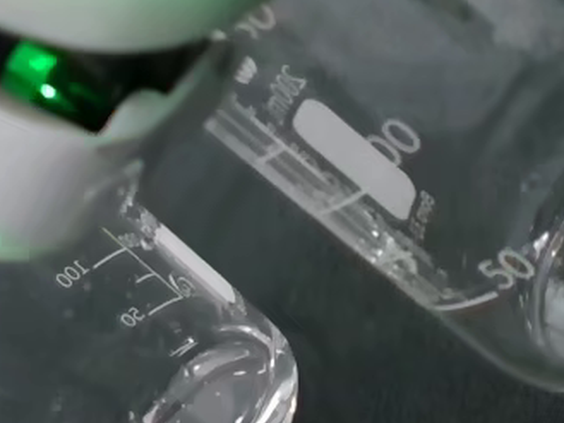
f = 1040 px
(1) Range to point 258,240 (millimeters)? Roughly is fine. Reply in plain English.
Solution: Its depth is about 269 mm.
(2) Give an estimate of the distance between point 127,261 and point 354,367. [millimeters] Roughly is fine. Reply in plain English.
Solution: roughly 48 mm
(3) Camera distance of point 328,338 (millimeters)? Roughly is fine. Reply in plain English.
Solution: 212 mm.
(4) What distance separates point 127,261 from the camera (millimeters)? Roughly is fine. Reply in plain English.
Solution: Its depth is about 198 mm.
(5) How far are point 402,370 and point 180,307 from each other (millimeters)? Roughly is fine. Reply in plain English.
Solution: Looks like 47 mm.
(6) need distance point 366,374 to point 258,240
[millimeters] Roughly is fine. Reply in plain English.
Solution: About 81 mm, straight-line.
(7) Check whether the distance from the camera to point 354,367 is below 100 mm. Answer yes or no.
Solution: no
